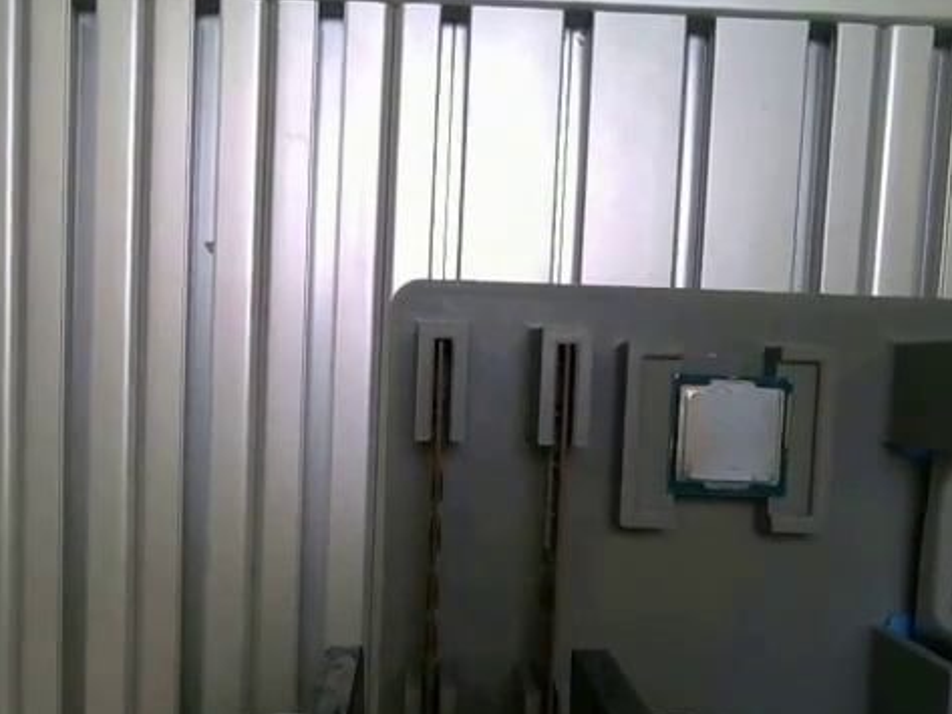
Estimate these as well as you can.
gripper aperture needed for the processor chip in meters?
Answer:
About 0.03 meters.
